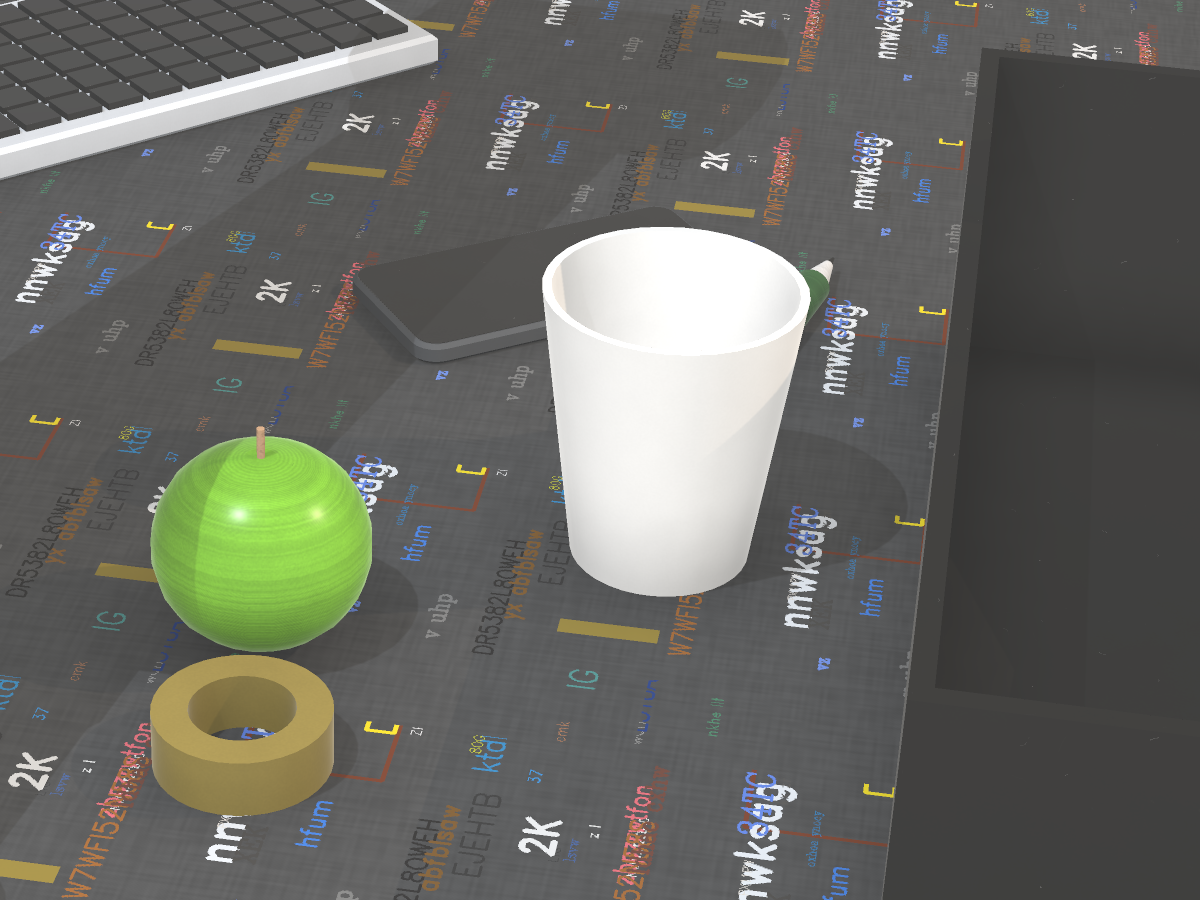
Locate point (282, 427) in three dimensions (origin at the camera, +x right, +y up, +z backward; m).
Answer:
(-0.111, 0.008, -1.072)

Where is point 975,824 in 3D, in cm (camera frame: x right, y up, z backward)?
(9.4, -9.3, -76.2)

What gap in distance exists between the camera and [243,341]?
1.123 metres

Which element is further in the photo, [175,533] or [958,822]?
[175,533]

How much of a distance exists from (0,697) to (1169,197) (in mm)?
453

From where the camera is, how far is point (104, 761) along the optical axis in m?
0.905

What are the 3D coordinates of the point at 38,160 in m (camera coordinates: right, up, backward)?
(-0.226, 0.116, -1.229)

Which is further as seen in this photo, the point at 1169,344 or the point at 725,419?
the point at 1169,344

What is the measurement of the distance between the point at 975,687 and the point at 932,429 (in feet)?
0.528

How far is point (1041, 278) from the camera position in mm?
1121

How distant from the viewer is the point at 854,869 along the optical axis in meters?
0.879

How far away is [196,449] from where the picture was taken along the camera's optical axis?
105.7 cm

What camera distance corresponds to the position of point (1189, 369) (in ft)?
3.709

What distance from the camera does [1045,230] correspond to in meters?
1.110

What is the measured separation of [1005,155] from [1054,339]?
0.077m

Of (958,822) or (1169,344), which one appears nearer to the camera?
(958,822)

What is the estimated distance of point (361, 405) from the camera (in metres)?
1.088

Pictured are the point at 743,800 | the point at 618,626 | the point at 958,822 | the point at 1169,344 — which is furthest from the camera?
the point at 1169,344

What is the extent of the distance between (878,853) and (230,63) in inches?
21.48

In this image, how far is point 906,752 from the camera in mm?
754

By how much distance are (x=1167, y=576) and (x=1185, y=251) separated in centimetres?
15.0

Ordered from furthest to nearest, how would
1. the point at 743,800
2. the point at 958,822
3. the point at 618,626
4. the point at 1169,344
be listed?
the point at 1169,344
the point at 618,626
the point at 743,800
the point at 958,822

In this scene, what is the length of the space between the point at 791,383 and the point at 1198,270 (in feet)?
0.502
